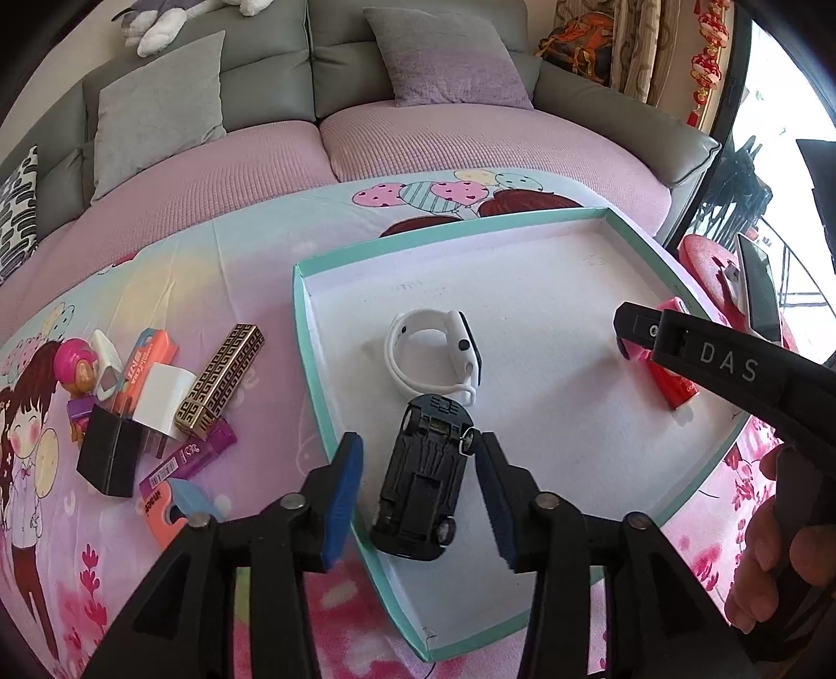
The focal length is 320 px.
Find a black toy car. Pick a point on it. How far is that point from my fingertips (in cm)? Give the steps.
Where the fingertips would meet: at (416, 443), depth: about 13.1 cm
Black toy car: at (419, 493), depth: about 12.1 cm
Forward = object depth - fingertip depth = 12.1 - 13.1 = -1.0 cm
Right of the fingertips: about 0.1 cm
Down from the fingertips: about 1.9 cm
Straight-line distance = sqrt(forward^2 + right^2 + down^2) = sqrt((-1.0)^2 + 0.1^2 + 1.9^2) = 2.1 cm
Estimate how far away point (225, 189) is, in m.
0.347
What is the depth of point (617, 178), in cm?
48.7
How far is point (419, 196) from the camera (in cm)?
29.7
